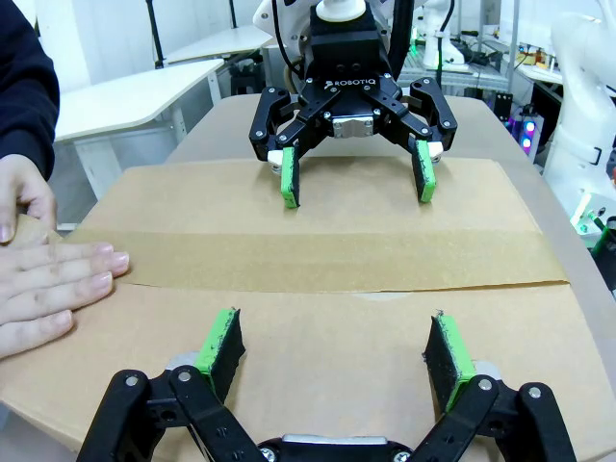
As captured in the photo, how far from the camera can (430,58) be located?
53.14 inches

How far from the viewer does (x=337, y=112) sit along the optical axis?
24.7 centimetres

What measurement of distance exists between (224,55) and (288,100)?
58.71 inches

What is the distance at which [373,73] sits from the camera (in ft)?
0.810

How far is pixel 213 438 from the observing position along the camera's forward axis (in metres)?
0.070

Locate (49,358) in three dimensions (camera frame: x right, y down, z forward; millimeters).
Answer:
(-145, 69, 149)

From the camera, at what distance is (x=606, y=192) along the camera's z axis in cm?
46.6

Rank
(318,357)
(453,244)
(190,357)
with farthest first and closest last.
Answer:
(453,244) → (318,357) → (190,357)

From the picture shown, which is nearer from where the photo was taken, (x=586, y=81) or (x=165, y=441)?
(x=165, y=441)

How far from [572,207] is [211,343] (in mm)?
643

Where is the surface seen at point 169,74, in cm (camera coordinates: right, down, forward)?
(-49.6, -58.1, 109.7)

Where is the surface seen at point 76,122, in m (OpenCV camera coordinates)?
(-0.697, -0.342, 0.852)

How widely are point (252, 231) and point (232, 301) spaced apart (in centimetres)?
5.8

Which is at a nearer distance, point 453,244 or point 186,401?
point 186,401

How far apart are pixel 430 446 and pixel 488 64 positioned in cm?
183.3

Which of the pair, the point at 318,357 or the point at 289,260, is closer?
the point at 318,357

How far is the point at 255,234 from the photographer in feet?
0.733

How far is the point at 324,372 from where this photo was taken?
0.147m

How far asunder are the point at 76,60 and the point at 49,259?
176.7 centimetres

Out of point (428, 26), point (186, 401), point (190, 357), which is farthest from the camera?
point (428, 26)

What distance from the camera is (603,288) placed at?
0.895 ft

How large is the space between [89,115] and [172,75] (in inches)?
13.17

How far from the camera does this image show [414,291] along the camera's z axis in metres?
0.178
